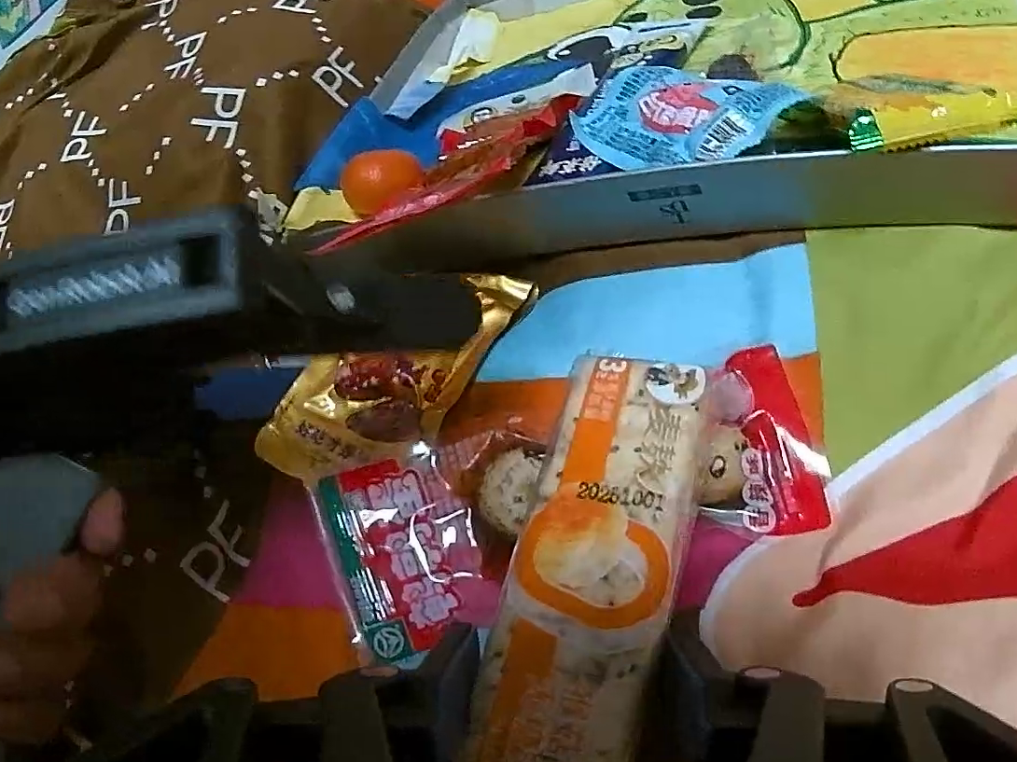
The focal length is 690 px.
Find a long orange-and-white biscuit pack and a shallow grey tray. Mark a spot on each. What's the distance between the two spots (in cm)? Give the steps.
Long orange-and-white biscuit pack: at (583, 567), depth ≈ 12.9 cm
Shallow grey tray: at (844, 194), depth ≈ 19.1 cm
Offset in the image plane ≈ 13.4 cm
Depth offset = 19.1 - 12.9 = 6.2 cm
Straight-line distance = √(offset in the image plane² + depth offset²) = √(13.4² + 6.2²) = 14.8 cm
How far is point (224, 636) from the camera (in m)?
0.21
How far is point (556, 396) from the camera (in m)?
0.21
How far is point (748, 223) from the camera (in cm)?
21.4
